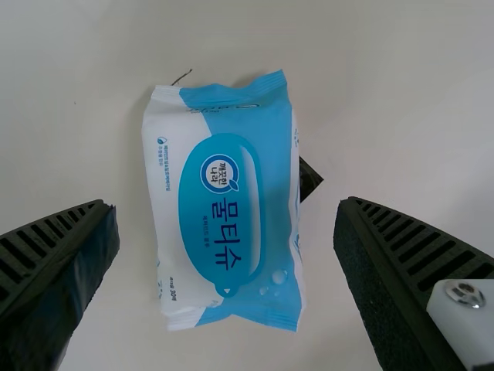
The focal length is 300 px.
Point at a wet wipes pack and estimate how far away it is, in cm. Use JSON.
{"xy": [221, 143], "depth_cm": 14.9}
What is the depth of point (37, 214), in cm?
21.3
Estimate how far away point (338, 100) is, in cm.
19.0
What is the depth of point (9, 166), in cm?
21.1
